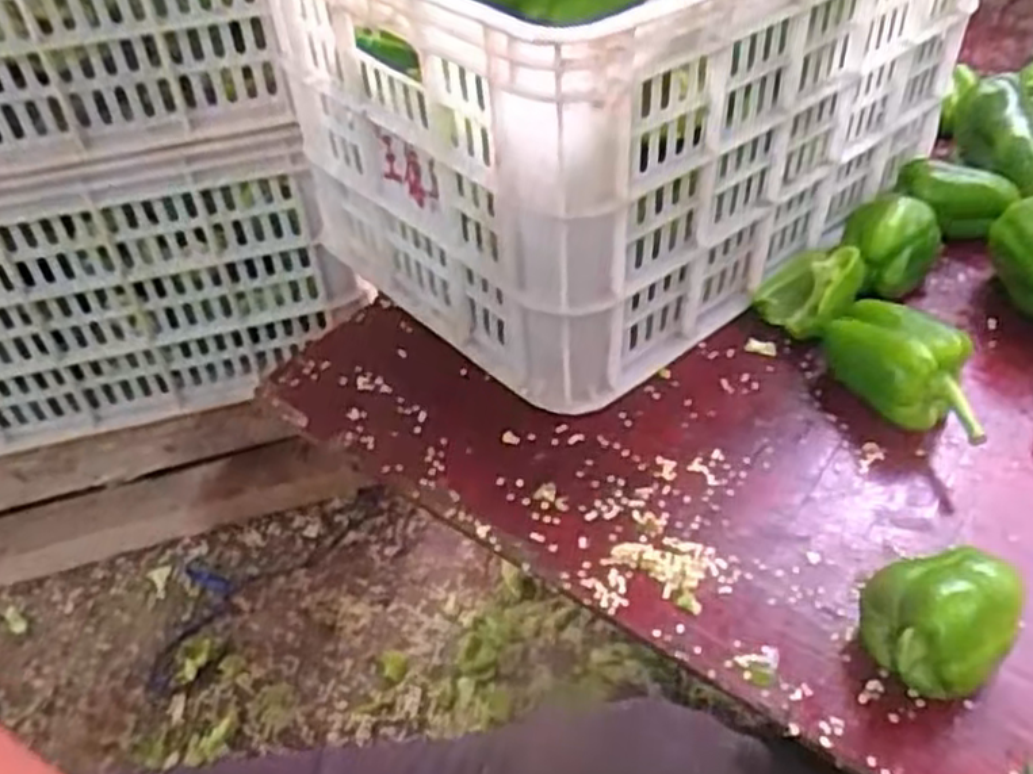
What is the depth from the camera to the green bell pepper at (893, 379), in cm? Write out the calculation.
Edges: (825, 365), (976, 416)
Physical size across the line of sight ≈ 11.3 cm
Size in pixels = √((976 - 825)² + (416 - 365)²) = 159 px
Focal length ≈ 950 px
Distance = focal length × physical size / size in pixels = 950 × 11.3 / 159 = 67.5 cm
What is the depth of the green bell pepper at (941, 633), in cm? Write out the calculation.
Edges: (857, 621), (1022, 621)
Physical size across the line of sight ≈ 9.1 cm
Size in pixels = 1022 - 857 = 165 px
Distance = focal length × physical size / size in pixels = 950 × 9.1 / 165 = 52.4 cm
